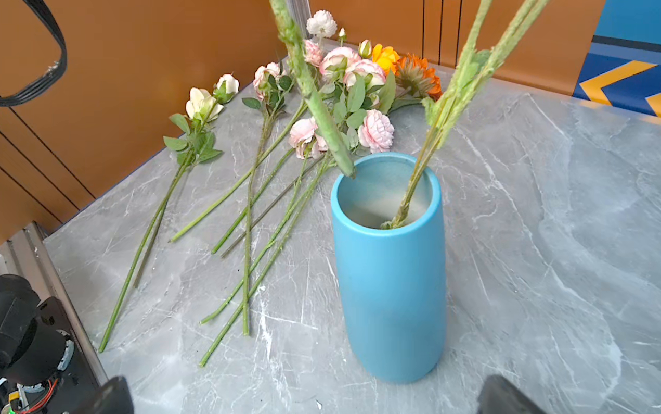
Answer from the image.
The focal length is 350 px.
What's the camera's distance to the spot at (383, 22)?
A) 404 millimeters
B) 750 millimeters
B
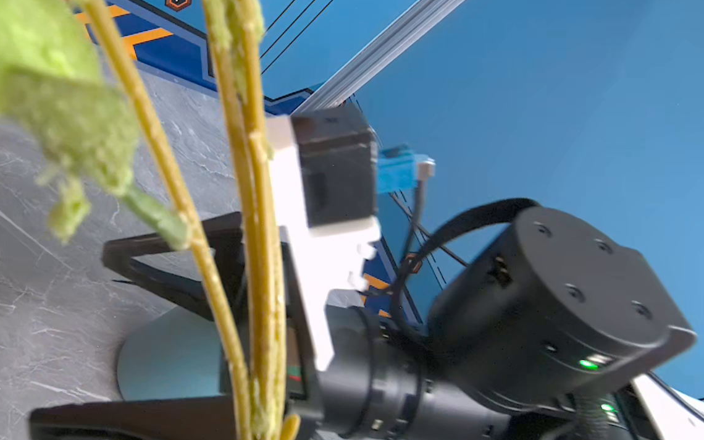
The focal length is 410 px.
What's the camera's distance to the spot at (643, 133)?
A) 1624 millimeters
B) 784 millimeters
B
